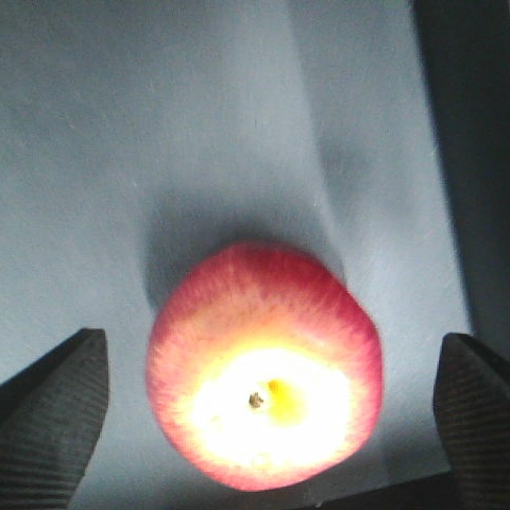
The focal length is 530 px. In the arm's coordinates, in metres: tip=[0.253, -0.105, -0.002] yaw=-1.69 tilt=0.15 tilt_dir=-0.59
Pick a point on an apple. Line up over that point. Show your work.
Apple: at (265, 367)
Spot straight below the gripper: (276, 332)
Offset right in the picture ~ -0.003 m
Offset up in the picture ~ -0.009 m
Picture right, in the arm's axes = (cos(yaw), sin(yaw)) = (cos(-1.69), sin(-1.69)) = (-0.119, -0.993)
Picture up, in the arm's axes = (-sin(yaw), cos(yaw)) = (0.993, -0.119)
Move = offset right * picture right + offset up * picture up = -0.003 * (-0.119, -0.993) + (-0.009) * (0.993, -0.119) = (-0.009, 0.004) m
Goal = tip + move = (0.253, -0.105) + (-0.009, 0.004) = (0.244, -0.101) m
Distance to move = sqrt((-0.009)**2 + 0.004**2) = 0.010 m
Already lined up (within 0.02 m)? 0.010 < 0.02, so yes
